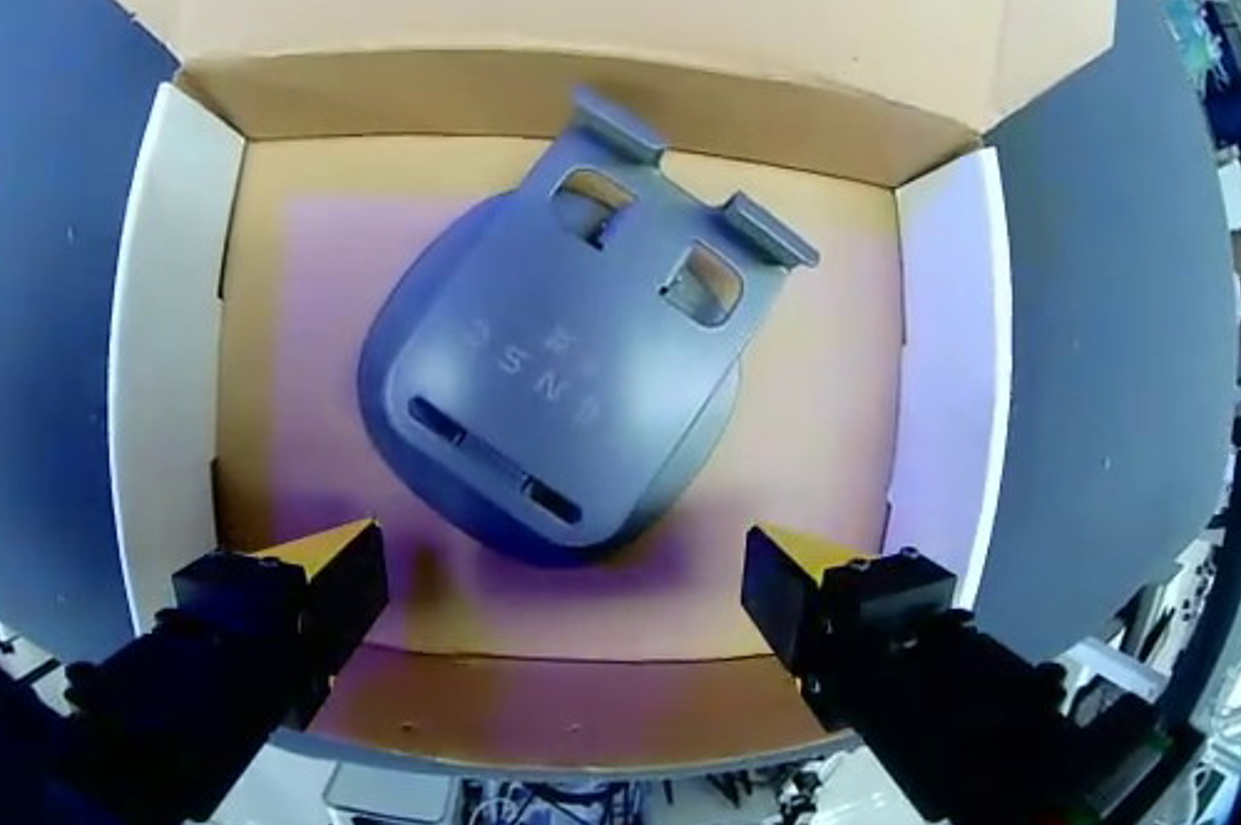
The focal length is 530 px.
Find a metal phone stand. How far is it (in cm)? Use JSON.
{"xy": [555, 396], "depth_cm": 10.1}
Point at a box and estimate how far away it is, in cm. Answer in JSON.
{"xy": [177, 378], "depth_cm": 10.6}
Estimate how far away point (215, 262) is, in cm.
11.5
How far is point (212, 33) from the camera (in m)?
0.077
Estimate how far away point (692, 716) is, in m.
0.096
